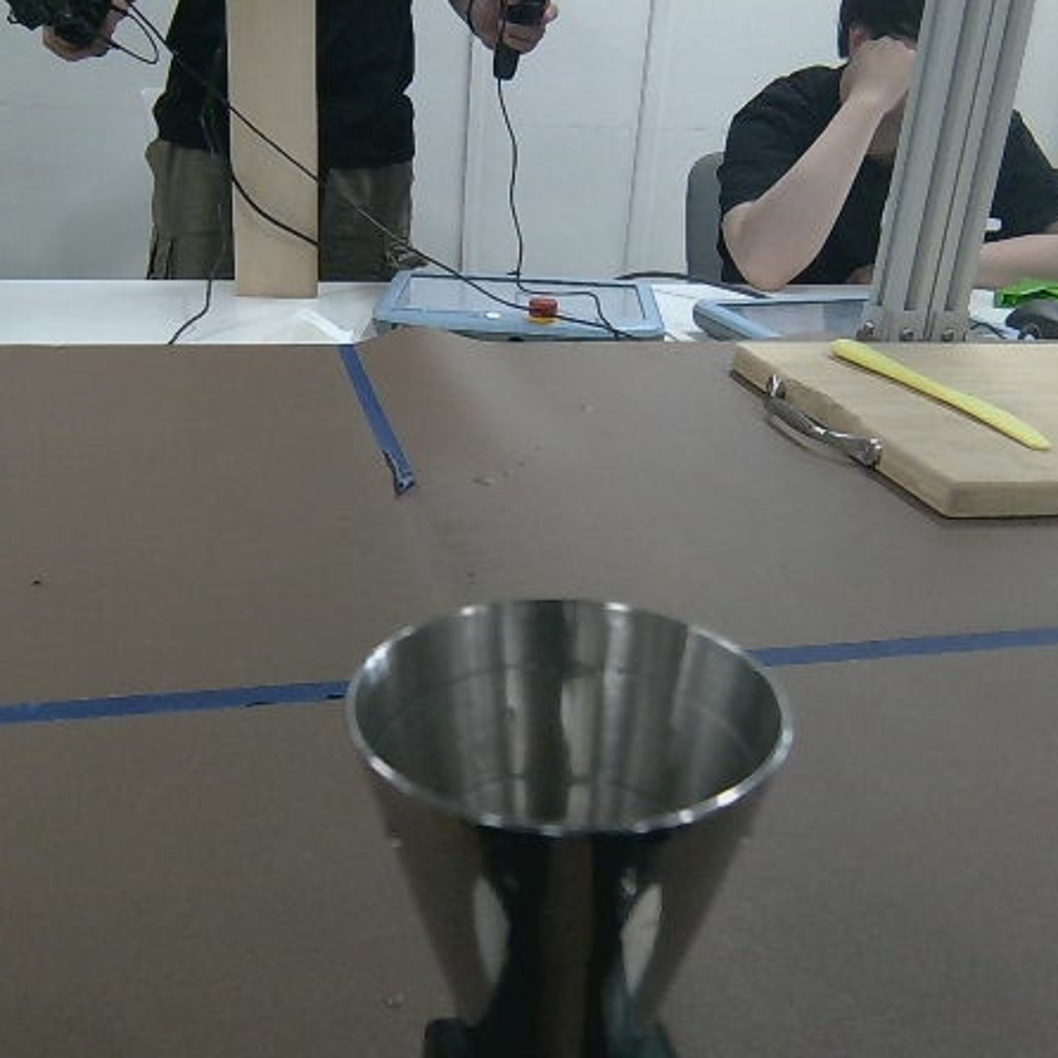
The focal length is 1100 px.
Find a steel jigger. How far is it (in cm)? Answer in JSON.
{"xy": [549, 833], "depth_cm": 15.6}
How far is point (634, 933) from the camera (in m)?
0.166
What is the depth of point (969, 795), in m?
0.304
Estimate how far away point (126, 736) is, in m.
0.309
